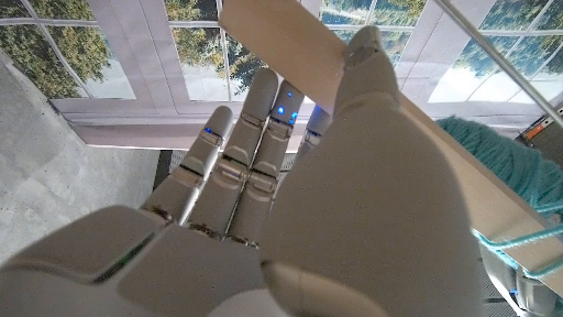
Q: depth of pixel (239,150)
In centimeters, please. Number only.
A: 12.1
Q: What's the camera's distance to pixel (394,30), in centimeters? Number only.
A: 61.1
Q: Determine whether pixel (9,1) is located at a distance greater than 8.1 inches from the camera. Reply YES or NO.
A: YES.
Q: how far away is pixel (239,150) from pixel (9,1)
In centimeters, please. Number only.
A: 70.6
